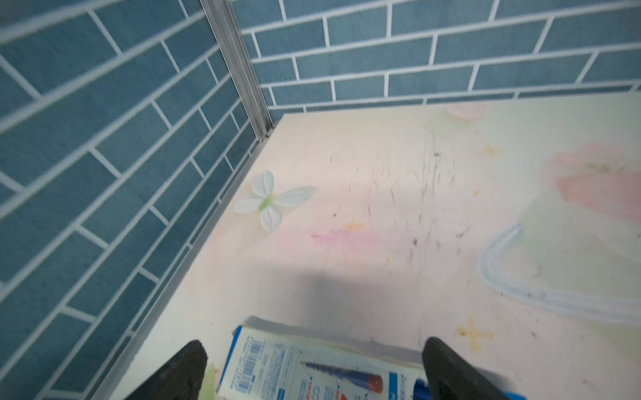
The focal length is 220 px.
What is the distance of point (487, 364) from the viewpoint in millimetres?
159

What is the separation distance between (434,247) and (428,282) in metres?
0.037

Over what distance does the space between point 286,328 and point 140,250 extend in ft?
0.714

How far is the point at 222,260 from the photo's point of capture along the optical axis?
10.54 inches

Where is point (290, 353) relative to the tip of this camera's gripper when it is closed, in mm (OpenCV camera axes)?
(-17, 49, 76)

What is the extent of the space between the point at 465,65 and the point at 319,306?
1.226 ft

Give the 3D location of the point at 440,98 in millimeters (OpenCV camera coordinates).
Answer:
(208, -176, 366)

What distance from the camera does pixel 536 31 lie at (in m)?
0.281

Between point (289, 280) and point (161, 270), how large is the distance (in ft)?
0.676

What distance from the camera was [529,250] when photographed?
200mm

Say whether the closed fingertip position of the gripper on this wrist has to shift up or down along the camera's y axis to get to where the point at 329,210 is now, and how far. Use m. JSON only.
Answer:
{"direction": "up", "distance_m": 0.054}

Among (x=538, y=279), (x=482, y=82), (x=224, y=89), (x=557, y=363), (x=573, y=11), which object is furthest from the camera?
(x=224, y=89)

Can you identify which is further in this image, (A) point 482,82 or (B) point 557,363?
(A) point 482,82

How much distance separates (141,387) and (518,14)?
18.11 inches

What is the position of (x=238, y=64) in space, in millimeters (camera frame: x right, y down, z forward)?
(-132, -248, 398)

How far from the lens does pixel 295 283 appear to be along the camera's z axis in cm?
22.8

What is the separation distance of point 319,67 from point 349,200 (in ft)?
0.808

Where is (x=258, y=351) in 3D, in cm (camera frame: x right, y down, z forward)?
(-4.3, 10.1, 17.8)

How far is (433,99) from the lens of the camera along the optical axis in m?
0.371

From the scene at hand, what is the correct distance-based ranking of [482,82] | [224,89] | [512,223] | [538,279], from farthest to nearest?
[224,89] > [482,82] > [512,223] > [538,279]

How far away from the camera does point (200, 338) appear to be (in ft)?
0.707

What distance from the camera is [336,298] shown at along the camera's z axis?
0.210 metres

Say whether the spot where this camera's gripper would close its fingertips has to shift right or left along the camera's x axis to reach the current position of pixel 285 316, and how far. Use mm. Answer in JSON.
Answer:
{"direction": "left", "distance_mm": 26}

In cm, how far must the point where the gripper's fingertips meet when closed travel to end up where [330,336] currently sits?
10.8

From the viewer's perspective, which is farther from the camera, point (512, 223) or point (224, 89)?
point (224, 89)

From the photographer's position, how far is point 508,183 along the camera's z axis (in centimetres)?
24.6

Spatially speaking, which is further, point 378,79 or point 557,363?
point 378,79
